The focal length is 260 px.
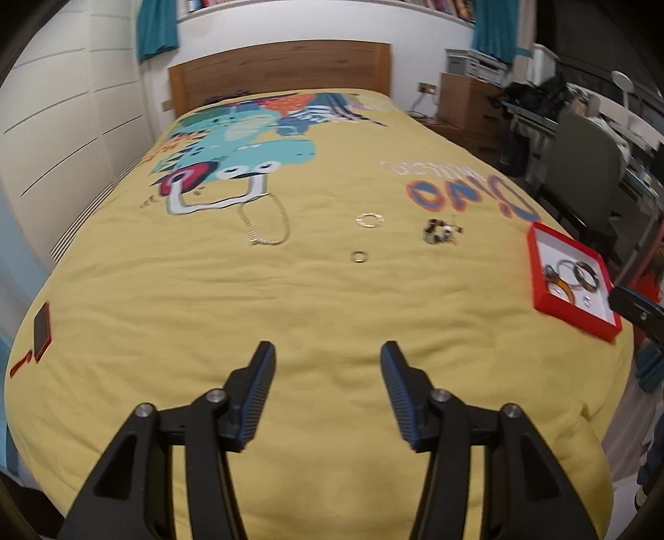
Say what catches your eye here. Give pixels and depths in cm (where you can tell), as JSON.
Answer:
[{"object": "box", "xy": [540, 298], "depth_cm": 26.9}, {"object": "red phone", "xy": [42, 332]}]

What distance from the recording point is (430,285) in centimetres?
31.2

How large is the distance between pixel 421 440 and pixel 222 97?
1.943 meters

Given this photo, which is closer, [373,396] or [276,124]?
[373,396]

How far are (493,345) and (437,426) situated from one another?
9.65 inches

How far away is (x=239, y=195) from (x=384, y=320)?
0.379m

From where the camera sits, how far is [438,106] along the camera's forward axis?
1.557m

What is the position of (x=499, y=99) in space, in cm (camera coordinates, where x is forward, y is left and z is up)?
(105.5, -111.1, 116.9)

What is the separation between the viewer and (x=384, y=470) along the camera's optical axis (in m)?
0.171

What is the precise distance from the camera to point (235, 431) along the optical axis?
6.4 centimetres

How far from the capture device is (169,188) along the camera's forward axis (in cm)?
54.9

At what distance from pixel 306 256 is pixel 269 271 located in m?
0.055

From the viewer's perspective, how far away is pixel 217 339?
0.876ft

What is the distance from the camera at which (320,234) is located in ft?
1.252

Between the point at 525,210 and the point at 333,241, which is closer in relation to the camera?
the point at 333,241

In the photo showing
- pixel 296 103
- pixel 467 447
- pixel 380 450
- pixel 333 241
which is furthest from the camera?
pixel 296 103

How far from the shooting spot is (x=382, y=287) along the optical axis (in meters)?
0.312

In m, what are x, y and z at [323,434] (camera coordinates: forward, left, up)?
(0.200, 0.004, -0.140)
